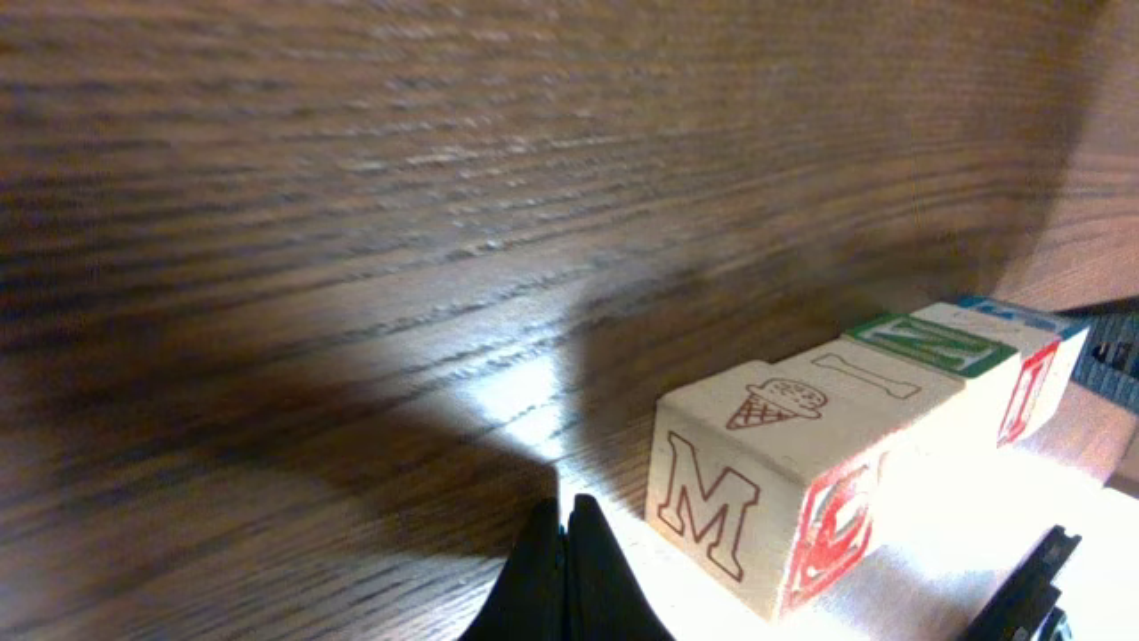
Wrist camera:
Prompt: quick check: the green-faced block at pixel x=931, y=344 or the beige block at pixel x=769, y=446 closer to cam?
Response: The beige block

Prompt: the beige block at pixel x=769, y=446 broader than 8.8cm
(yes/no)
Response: No

